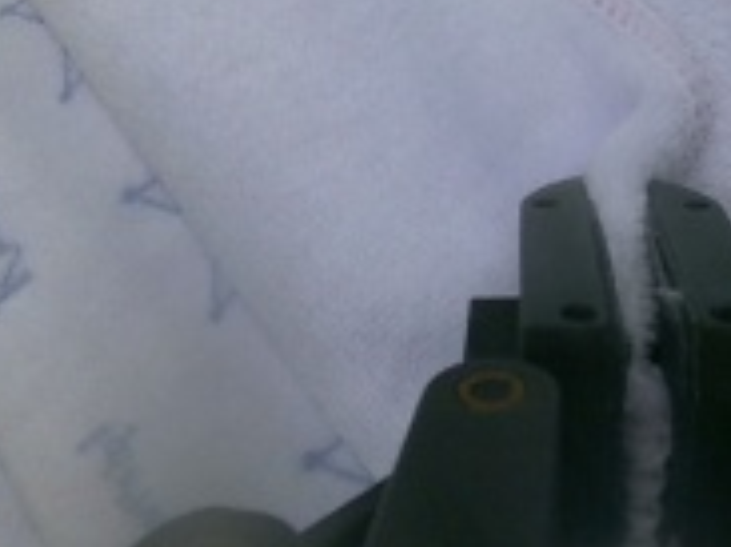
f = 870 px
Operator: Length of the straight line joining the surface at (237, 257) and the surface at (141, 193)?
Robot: Around 3.1 cm.
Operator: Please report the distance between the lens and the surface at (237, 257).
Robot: Around 13.4 cm.
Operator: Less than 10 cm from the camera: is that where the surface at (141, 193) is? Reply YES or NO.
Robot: NO.
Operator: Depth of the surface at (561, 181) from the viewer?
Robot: Around 10.4 cm.
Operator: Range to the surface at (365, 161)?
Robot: Around 12.7 cm.
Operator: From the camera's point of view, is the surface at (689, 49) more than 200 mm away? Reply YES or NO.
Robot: NO.
